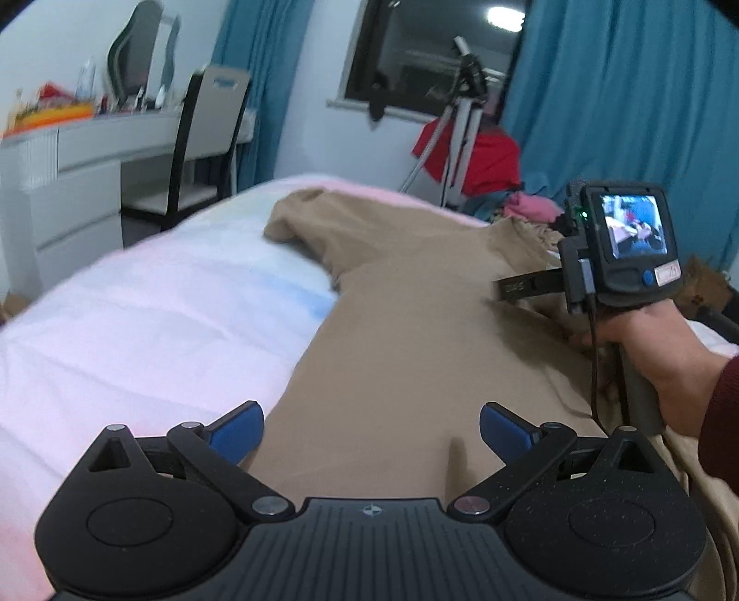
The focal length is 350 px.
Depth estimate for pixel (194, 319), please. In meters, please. ~0.211 meters
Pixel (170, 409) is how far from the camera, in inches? ~5.9 inches
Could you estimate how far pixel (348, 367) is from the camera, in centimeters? ~20.7 centimeters
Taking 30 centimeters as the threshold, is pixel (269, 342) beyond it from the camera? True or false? false
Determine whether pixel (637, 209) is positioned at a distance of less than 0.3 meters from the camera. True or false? true
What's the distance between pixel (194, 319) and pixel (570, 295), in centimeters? ~25.2 centimeters
